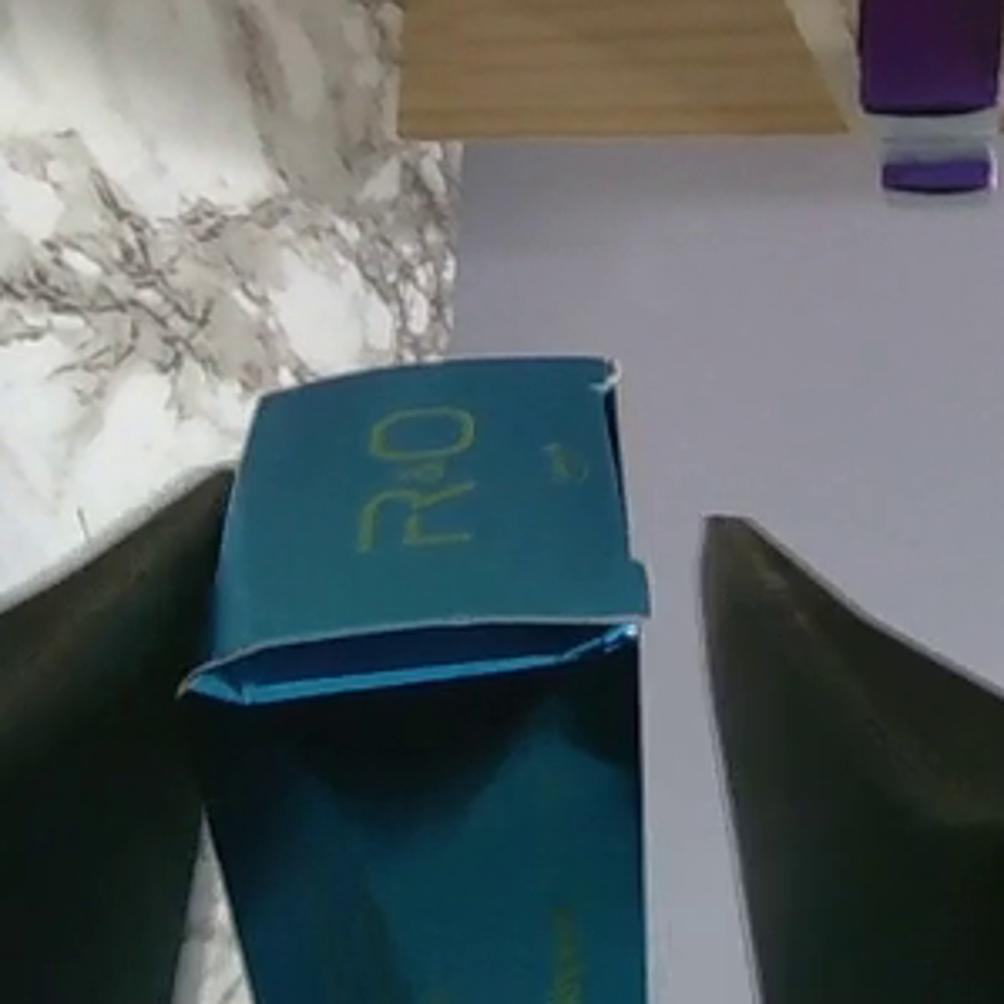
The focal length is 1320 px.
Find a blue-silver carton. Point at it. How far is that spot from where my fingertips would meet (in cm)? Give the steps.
Where the fingertips would meet: at (462, 551), depth: about 14.9 cm
Blue-silver carton: at (418, 686), depth: about 11.5 cm
Ahead = object depth - fingertip depth = 11.5 - 14.9 = -3.4 cm
Right of the fingertips: about -0.2 cm
Down from the fingertips: about 0.8 cm
Straight-line distance = sqrt(ahead^2 + right^2 + down^2) = sqrt((-3.4)^2 + (-0.2)^2 + 0.8^2) = 3.5 cm
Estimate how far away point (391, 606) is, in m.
0.114
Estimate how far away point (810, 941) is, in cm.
9.4
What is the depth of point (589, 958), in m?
0.129
